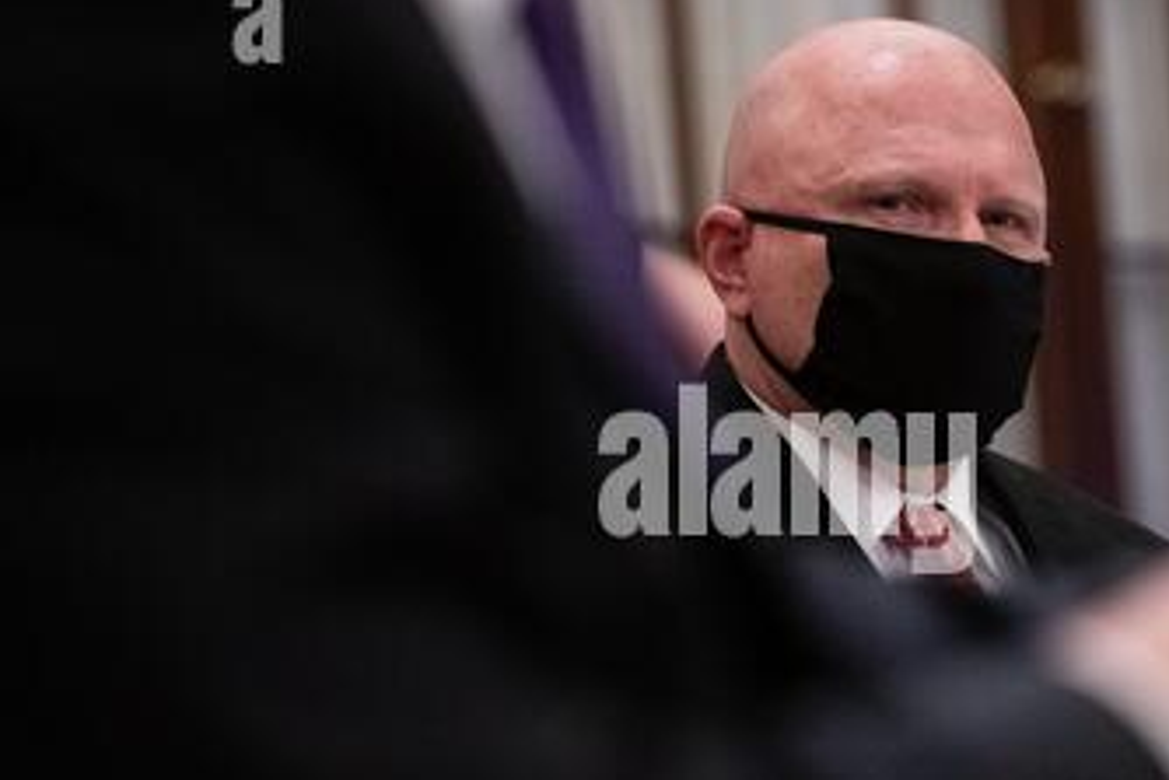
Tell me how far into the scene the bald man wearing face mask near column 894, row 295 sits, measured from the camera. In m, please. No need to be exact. 1.8
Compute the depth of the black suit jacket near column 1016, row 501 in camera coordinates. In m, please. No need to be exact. 1.9
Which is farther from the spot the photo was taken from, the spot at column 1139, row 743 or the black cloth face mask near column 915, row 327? black cloth face mask near column 915, row 327
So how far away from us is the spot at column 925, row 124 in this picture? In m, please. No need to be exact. 1.9
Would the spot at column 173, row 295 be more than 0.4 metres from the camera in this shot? Yes
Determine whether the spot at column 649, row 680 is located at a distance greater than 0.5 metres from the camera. Yes
